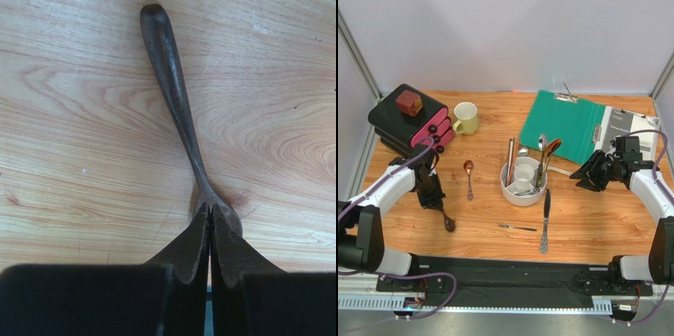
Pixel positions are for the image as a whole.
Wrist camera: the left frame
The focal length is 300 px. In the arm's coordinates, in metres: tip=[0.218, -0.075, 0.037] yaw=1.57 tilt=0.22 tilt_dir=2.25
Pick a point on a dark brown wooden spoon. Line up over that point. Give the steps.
Dark brown wooden spoon: at (172, 77)
Spot straight below the gripper: (202, 170)
Offset right in the picture ≈ -0.012 m
Offset up in the picture ≈ 0.057 m
Picture right, in the arm's axes = (cos(yaw), sin(yaw)) = (cos(1.57), sin(1.57)) = (0.001, 1.000)
Picture up, in the arm's axes = (-sin(yaw), cos(yaw)) = (-1.000, 0.001)
Move = offset right × picture right + offset up × picture up = -0.012 × (0.001, 1.000) + 0.057 × (-1.000, 0.001) = (-0.057, -0.012) m
New position = tip + move = (0.218, -0.075) + (-0.057, -0.012) = (0.161, -0.087) m
Distance to move = √((-0.057)² + (-0.012)²) = 0.058 m
Lined up already (within 0.02 m)? 0.058 ≥ 0.02, so no
